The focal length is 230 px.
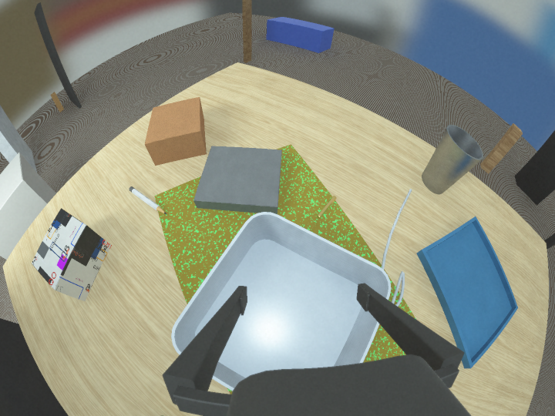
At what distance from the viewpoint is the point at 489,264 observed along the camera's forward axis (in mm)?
274

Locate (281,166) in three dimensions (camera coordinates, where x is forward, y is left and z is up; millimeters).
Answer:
(357, -7, 65)

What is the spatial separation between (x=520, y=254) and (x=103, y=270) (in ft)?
2.572

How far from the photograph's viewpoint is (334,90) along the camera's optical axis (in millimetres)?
1915

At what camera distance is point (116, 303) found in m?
0.228

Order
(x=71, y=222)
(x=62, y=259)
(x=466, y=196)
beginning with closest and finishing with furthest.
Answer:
1. (x=62, y=259)
2. (x=71, y=222)
3. (x=466, y=196)

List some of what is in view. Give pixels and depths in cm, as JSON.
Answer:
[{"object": "box", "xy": [240, 180], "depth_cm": 31.3}, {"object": "pencil", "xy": [146, 199], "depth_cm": 30.3}, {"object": "bin", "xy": [285, 301], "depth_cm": 24.8}, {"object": "tray", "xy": [469, 288], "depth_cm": 25.4}]

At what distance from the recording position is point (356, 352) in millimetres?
179

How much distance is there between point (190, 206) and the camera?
31.0 cm

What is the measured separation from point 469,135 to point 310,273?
0.359 m

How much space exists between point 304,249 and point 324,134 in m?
0.246

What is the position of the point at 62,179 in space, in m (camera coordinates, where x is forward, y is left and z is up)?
(1.237, 1.731, 0.232)

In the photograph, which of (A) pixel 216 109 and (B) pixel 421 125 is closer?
(A) pixel 216 109

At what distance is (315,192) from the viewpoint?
335 mm

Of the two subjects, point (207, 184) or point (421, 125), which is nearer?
point (207, 184)

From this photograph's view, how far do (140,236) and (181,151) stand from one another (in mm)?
150

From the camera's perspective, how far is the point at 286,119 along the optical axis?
0.426m

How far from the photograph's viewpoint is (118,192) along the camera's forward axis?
0.317 m
